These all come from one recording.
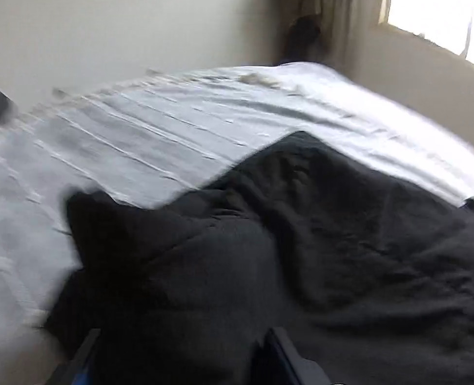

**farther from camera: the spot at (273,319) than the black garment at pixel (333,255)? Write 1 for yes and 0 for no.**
0

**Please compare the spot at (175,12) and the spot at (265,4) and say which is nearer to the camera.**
The spot at (175,12)

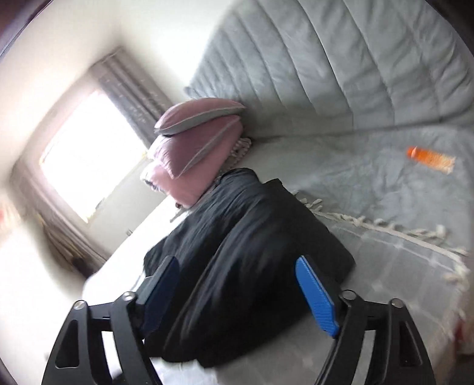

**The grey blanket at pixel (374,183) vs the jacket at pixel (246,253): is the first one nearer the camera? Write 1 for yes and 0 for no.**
0

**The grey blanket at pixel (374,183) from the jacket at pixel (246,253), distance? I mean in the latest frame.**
Approx. 33.1 cm

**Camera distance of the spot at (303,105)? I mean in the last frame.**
Approx. 59.8 cm

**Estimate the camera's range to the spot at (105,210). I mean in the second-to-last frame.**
Approx. 10.4 cm

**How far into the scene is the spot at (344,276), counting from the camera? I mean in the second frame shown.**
Approx. 22.3 cm

